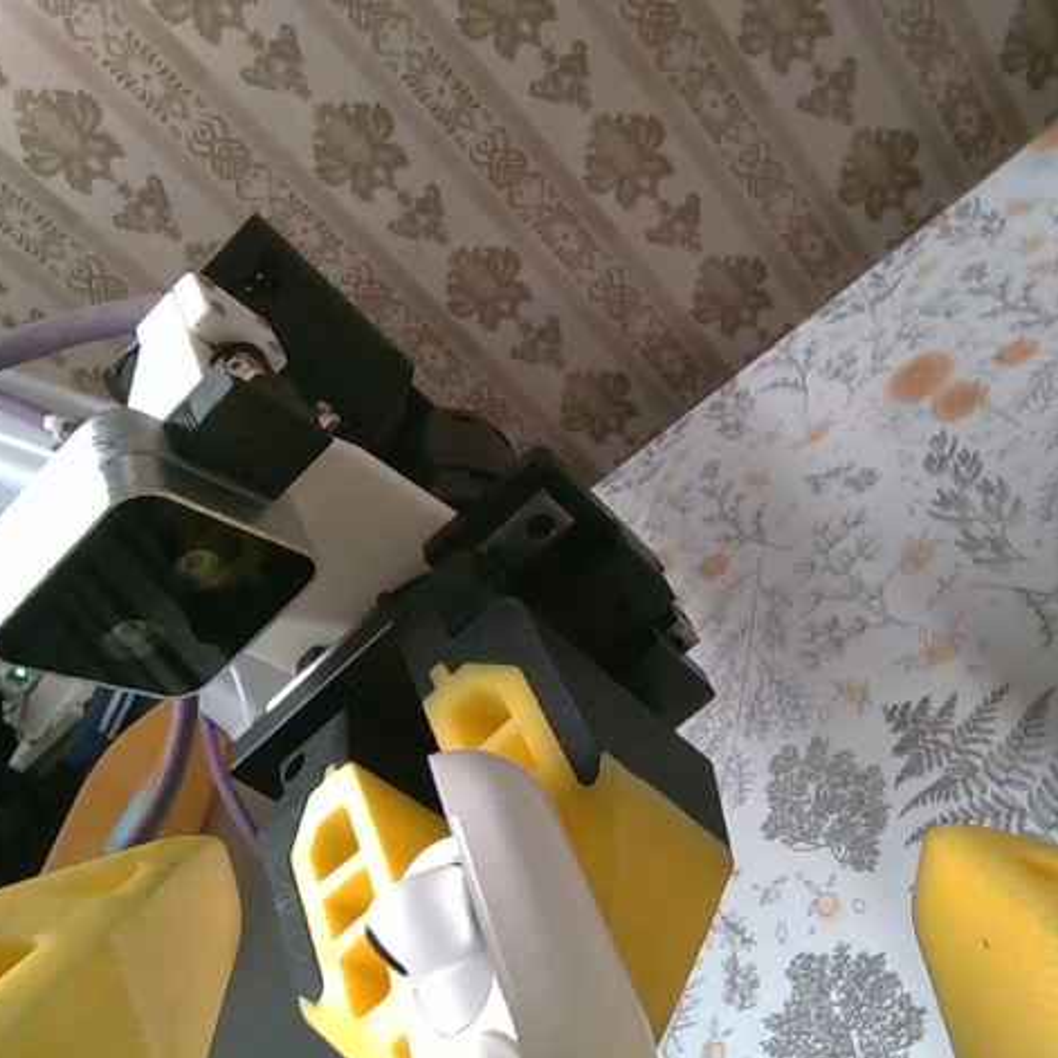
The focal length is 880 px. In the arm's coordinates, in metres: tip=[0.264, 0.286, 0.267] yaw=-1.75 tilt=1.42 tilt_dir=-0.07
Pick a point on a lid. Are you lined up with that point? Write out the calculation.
Lid: at (542, 924)
Spot straight below the gripper: below the image
Error right in the image ≈ -0.009 m
Error up in the image ≈ -0.001 m
Image right, in the arm's axes = (cos(yaw), sin(yaw)) = (cos(-1.75), sin(-1.75)) = (-0.178, -0.984)
Image up, in the arm's axes = (-sin(yaw), cos(yaw)) = (0.984, -0.178)
Move = error right × image right + error up × image up = -0.009 × (-0.178, -0.984) + (-0.001) × (0.984, -0.178) = (0.001, 0.009) m
Goal = tip + move = (0.264, 0.286) + (0.001, 0.009) = (0.265, 0.295) m
Length of the move = √(0.001² + 0.009²) = 0.009 m
Lined up (within 0.02 m)? 0.009 < 0.02, so yes
